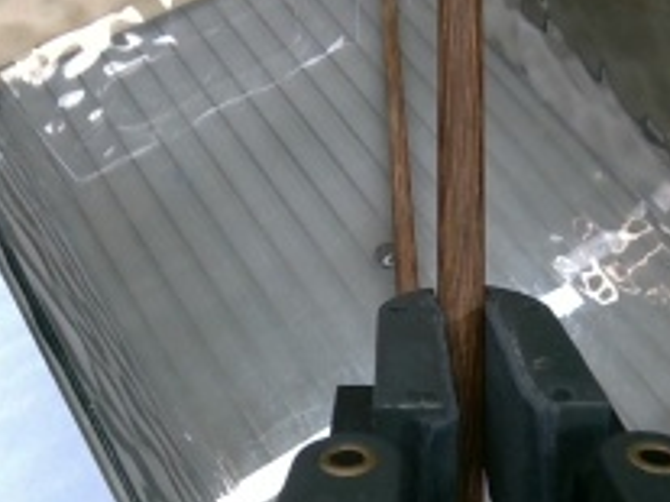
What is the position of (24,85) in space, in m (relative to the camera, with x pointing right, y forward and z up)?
(-0.099, 0.239, 0.052)

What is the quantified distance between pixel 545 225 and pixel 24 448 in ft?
0.507

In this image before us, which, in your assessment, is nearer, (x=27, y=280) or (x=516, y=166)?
(x=27, y=280)

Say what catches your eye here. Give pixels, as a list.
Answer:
- brown wooden chopstick (461, 137)

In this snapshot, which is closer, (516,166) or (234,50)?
(516,166)

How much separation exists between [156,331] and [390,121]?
0.095 m

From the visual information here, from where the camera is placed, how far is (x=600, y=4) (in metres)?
0.184

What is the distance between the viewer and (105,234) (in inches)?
8.35

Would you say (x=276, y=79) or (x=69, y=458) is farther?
(x=276, y=79)

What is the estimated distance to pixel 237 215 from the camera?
212 millimetres

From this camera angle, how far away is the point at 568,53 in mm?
206

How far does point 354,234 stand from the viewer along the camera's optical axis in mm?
206

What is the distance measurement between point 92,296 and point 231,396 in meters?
0.049

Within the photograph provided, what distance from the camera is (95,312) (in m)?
0.187

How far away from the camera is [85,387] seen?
0.118 meters

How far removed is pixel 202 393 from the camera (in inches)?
7.40

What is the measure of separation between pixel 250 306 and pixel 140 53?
0.100m

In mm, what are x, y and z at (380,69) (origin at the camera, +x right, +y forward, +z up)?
(16, 234, 59)
